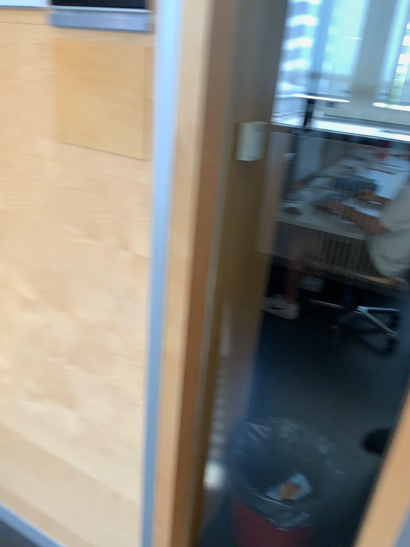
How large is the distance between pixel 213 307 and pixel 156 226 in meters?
0.46

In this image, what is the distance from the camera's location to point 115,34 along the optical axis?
760mm

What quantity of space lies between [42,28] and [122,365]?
69 centimetres

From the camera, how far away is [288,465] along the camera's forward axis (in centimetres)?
162

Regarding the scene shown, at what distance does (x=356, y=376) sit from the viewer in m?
2.54

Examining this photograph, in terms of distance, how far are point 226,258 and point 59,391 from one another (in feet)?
1.84

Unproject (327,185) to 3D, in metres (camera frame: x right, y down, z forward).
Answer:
(0.87, -0.58, 3.22)

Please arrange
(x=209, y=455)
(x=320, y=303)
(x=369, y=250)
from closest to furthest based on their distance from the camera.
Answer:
(x=209, y=455), (x=369, y=250), (x=320, y=303)

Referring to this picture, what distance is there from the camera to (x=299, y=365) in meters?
2.59

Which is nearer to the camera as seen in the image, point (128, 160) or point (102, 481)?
point (128, 160)

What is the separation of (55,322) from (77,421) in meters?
0.29

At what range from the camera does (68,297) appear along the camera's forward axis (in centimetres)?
102

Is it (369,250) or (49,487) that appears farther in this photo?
(369,250)

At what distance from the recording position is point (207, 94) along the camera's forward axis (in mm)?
769

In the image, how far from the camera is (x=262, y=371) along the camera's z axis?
2537 mm

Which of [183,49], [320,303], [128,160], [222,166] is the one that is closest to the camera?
[183,49]

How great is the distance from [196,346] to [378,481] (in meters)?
0.44

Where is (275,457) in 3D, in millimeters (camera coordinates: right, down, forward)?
(257, 684, 1638)

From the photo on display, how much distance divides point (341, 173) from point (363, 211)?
64cm

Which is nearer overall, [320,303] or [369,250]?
[369,250]

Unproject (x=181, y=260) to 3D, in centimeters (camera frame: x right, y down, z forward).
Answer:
(-4, -1, 87)

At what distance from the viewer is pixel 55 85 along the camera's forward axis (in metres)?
0.85

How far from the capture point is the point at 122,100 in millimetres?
791
